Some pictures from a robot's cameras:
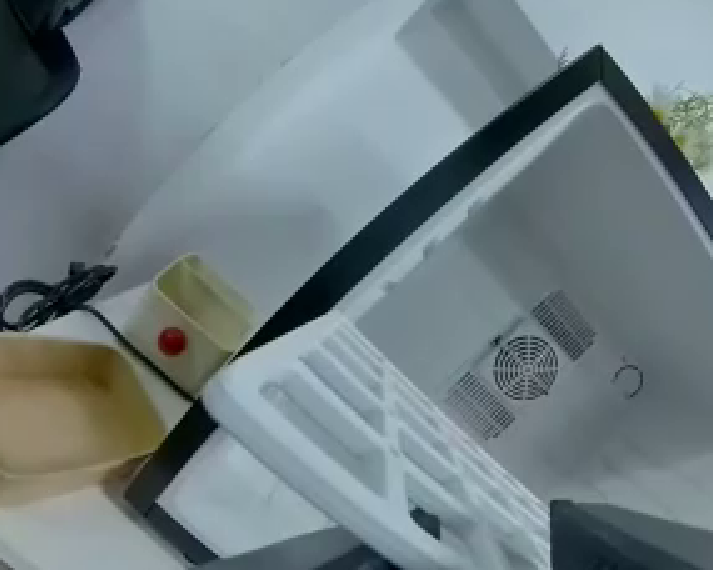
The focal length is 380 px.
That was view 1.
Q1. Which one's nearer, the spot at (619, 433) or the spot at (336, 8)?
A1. The spot at (619, 433)

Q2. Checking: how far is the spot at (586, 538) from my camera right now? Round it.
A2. 7 cm

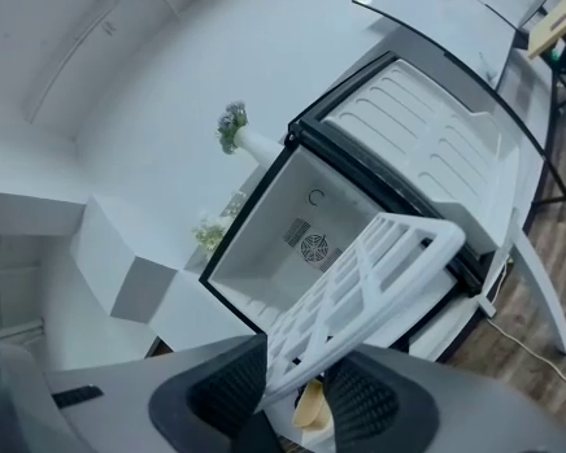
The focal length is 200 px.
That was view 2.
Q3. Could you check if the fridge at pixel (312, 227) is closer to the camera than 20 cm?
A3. No

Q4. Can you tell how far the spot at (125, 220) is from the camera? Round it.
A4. 82 cm

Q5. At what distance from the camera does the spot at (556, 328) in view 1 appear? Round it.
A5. 39 cm

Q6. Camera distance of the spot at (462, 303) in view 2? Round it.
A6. 28 cm

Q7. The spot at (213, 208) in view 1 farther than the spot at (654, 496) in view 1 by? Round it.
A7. 44 cm

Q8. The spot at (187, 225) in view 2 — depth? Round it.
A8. 85 cm

